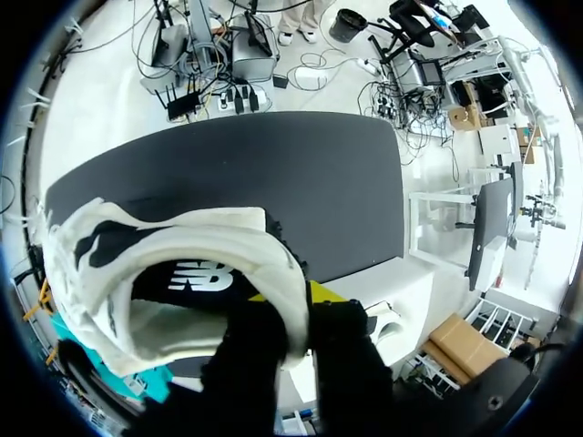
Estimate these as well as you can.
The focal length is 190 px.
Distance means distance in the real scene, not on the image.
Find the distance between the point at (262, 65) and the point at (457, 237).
2525 millimeters
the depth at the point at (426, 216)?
1479 millimeters
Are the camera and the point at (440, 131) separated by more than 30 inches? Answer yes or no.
yes
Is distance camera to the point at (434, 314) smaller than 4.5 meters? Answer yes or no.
yes
